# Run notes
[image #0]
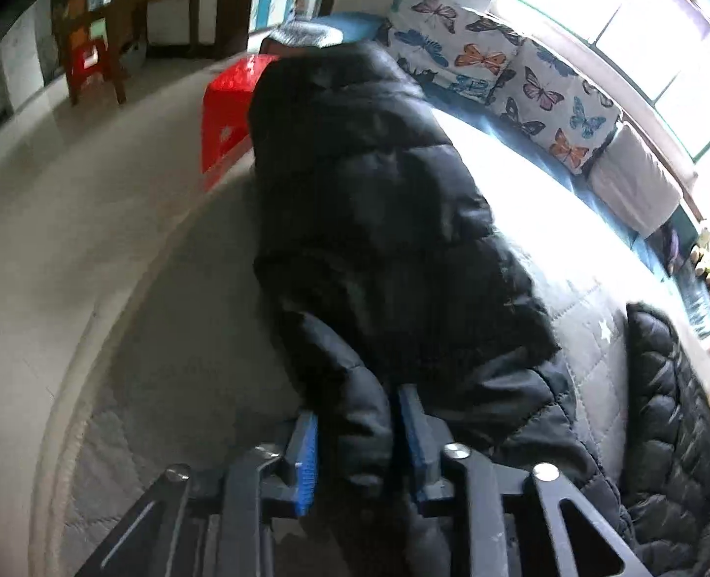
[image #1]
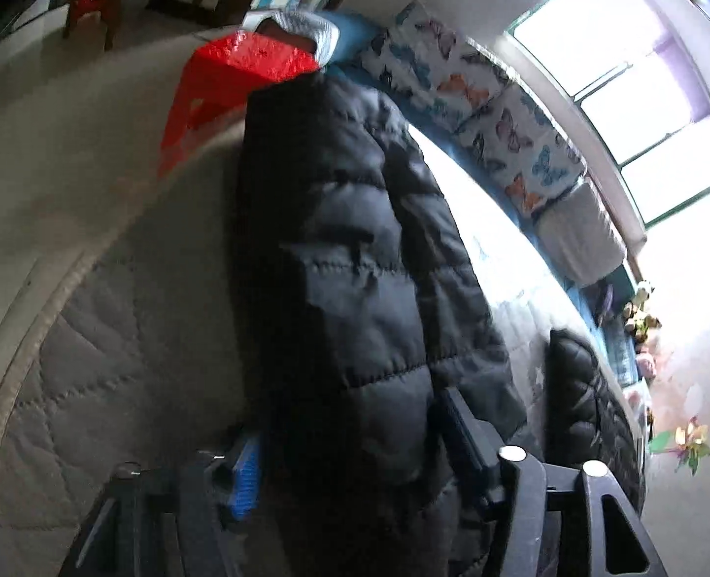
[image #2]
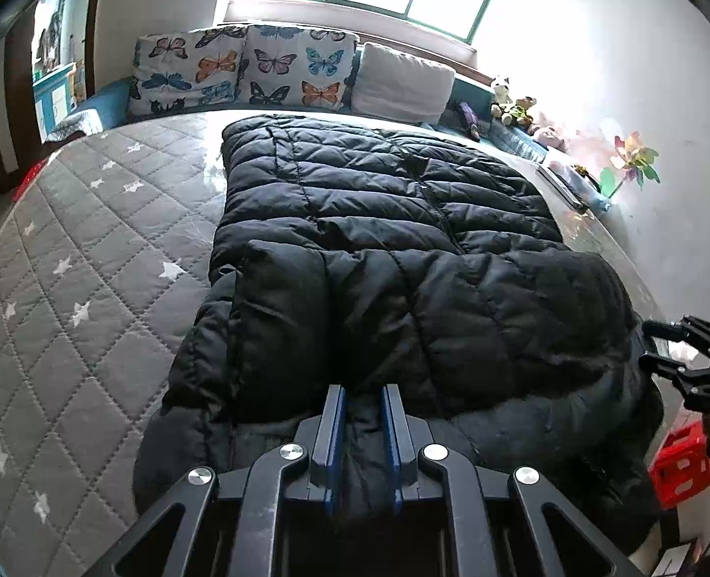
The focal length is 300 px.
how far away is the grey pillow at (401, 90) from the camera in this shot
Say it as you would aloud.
Seventy-one inches
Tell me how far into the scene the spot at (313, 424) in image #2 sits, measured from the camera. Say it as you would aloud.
Three inches
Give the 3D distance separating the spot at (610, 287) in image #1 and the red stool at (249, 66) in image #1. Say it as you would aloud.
One hundred eleven inches
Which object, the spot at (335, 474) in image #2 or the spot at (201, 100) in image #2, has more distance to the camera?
The spot at (201, 100) in image #2
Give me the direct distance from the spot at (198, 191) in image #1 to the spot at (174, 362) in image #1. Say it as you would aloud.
Four inches
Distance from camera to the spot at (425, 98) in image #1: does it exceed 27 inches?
Yes
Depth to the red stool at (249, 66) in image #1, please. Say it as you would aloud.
Twenty-four inches
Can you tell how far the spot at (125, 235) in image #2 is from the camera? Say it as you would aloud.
Ten inches
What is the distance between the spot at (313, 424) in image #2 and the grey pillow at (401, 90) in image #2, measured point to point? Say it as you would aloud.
Eighty-nine inches
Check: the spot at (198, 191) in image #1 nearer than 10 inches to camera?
Yes
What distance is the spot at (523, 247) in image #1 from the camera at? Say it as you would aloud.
Seventeen inches
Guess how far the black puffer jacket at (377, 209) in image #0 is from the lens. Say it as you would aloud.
Five inches
